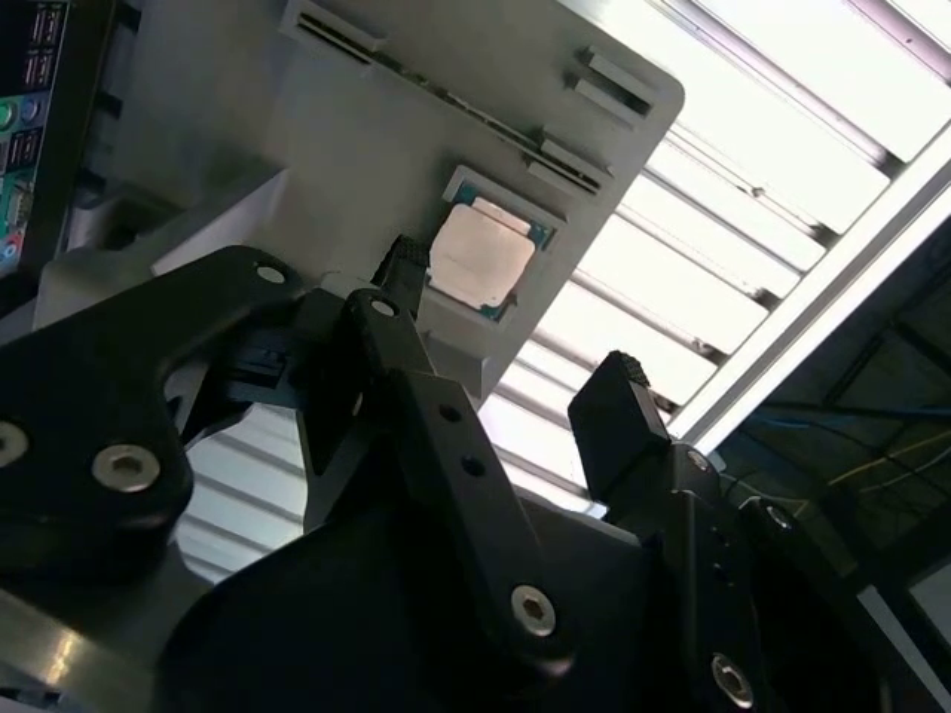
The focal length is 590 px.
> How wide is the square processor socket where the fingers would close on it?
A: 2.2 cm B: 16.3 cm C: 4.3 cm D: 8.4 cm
C
